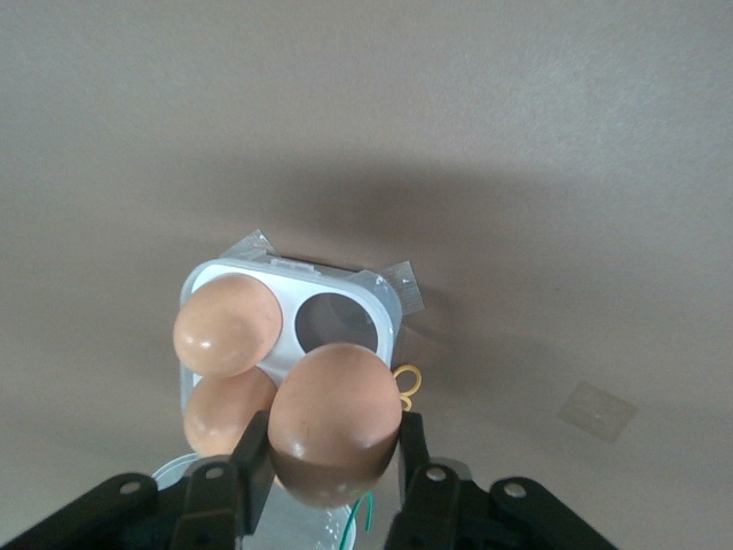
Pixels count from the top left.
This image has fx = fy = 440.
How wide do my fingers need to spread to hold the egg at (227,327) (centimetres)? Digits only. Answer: 4.5
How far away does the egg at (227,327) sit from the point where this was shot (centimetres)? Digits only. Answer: 17.4
